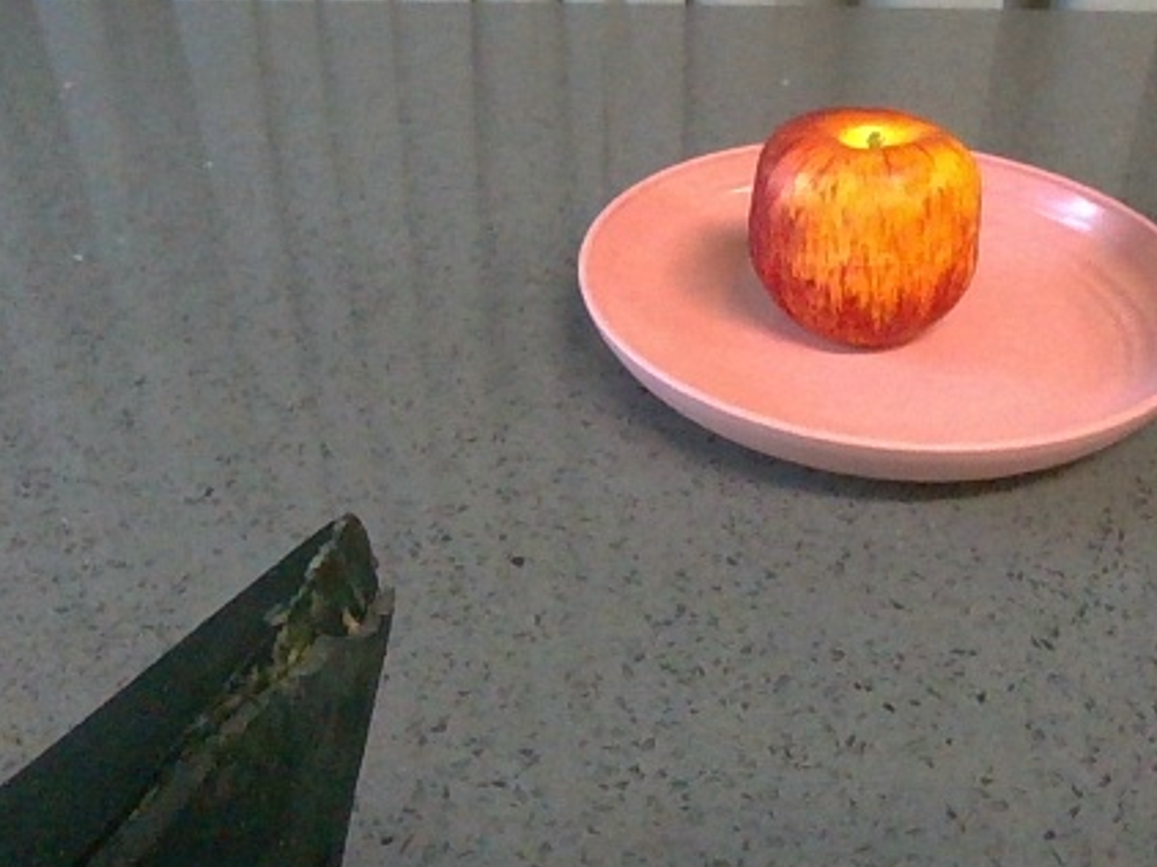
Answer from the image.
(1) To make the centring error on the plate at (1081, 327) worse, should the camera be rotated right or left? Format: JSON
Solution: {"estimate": "left"}
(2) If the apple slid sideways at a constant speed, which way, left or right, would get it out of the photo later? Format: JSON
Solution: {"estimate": "left"}
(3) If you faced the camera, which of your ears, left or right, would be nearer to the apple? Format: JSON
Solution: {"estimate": "left"}
